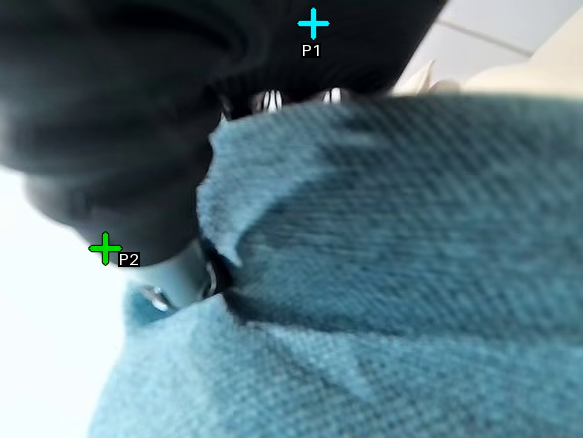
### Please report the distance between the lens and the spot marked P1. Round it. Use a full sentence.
Seen from the camera, the spot marked P1 lies at a depth of 5 cm.

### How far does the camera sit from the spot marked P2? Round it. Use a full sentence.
Relative to the camera, the spot marked P2 sits at a depth of 7 cm.

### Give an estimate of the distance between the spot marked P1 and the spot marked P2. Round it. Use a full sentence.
A straight line from the spot marked P1 to the spot marked P2 would be 7 cm long.

